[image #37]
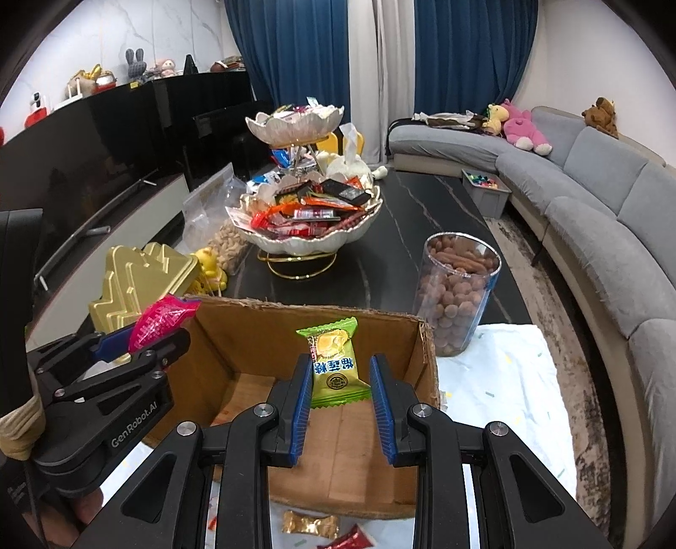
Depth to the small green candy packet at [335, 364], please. 4.6 in
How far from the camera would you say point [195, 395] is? 9.5 in
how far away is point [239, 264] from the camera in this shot 20.5 in
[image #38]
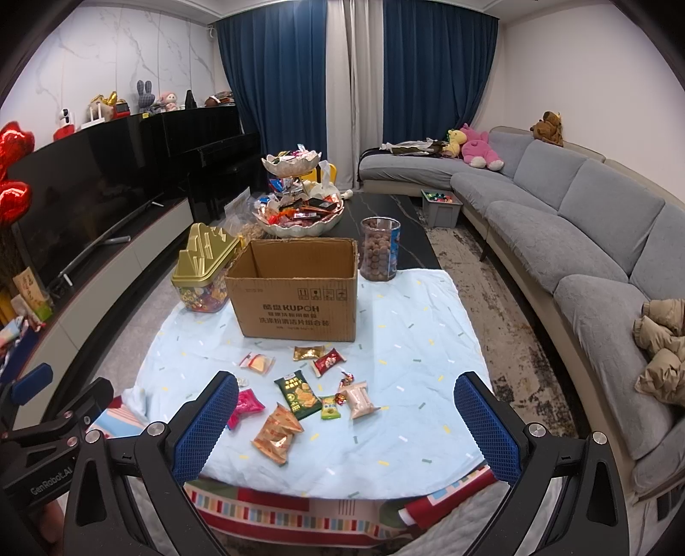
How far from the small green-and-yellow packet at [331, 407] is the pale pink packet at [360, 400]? 1.9 in
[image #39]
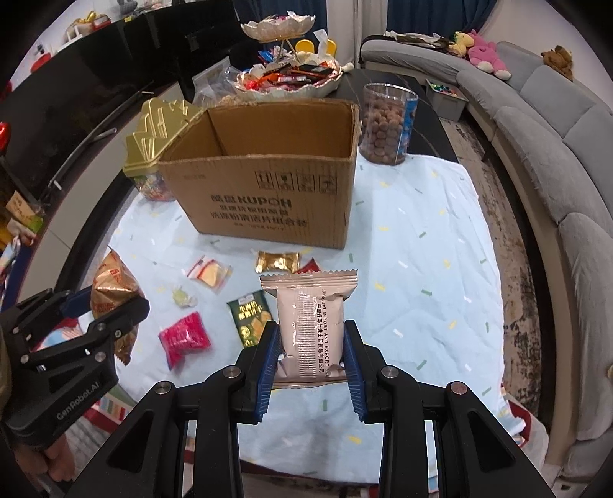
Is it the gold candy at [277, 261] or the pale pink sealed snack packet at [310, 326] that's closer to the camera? the pale pink sealed snack packet
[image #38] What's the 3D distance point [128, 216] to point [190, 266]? 56.4 in
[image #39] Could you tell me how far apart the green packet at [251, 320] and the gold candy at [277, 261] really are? 3.4 in
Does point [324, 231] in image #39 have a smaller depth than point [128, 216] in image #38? yes
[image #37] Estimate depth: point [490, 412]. 10.5 in
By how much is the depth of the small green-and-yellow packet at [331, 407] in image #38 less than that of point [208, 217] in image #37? 2.6 in
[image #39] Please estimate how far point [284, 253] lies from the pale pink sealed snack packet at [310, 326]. 8.9 in
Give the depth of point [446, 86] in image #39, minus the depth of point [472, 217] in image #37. 21.9 in
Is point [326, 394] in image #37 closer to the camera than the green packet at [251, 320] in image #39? yes
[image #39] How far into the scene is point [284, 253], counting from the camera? 12.9 in
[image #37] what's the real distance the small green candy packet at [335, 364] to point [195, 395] 8.7 in
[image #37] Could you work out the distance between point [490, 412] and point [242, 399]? 12.5 in
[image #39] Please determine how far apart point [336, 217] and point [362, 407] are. 8.7 in
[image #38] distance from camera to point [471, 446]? 12.8 in
